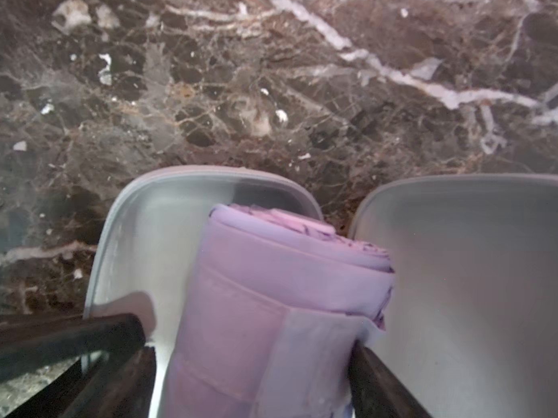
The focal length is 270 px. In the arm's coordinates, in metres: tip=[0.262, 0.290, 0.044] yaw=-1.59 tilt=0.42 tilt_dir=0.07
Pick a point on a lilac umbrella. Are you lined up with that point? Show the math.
Lilac umbrella: pixel (282, 339)
Spot straight below the gripper: (252, 357)
Offset right in the picture ≈ 0.009 m
Offset up in the picture ≈ 0.017 m
Picture right, in the arm's axes = (cos(yaw), sin(yaw)) = (cos(-1.59), sin(-1.59)) = (-0.019, -1.000)
Picture up, in the arm's axes = (-sin(yaw), cos(yaw)) = (1.000, -0.019)
Move = offset right · picture right + offset up · picture up = 0.009 · (-0.019, -1.000) + 0.017 · (1.000, -0.019) = (0.017, -0.009) m
Target = tip + move = (0.262, 0.290) + (0.017, -0.009) = (0.279, 0.281) m
Distance to move = √(0.017² + (-0.009)²) = 0.019 m
Lined up (within 0.02 m)? 0.019 < 0.02, so yes
